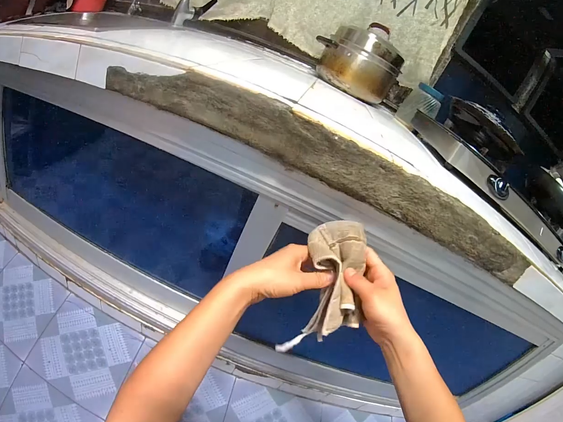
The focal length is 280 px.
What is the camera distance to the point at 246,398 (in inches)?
28.07

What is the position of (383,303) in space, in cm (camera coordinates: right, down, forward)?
(12.2, 10.9, 31.2)

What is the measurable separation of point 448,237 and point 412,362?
21.5 centimetres

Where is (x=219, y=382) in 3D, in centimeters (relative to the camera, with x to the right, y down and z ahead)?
(-19.2, 50.6, 71.8)

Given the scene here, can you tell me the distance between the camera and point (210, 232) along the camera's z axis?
626 mm

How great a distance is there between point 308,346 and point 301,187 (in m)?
0.48

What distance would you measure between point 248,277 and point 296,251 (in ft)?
0.24

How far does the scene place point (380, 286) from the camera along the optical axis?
0.32 meters

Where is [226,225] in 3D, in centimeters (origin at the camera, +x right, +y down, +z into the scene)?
(-11.9, 3.1, 60.4)

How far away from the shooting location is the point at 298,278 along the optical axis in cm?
33.0

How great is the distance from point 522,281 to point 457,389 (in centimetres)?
59.0

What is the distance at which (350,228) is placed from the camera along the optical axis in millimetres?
359

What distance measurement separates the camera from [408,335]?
0.967ft

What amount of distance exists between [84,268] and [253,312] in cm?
53.2

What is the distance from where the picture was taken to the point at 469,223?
14.95 inches

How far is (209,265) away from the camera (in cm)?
65.9

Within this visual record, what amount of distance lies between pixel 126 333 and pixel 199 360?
0.63 m

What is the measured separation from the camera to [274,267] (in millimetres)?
329
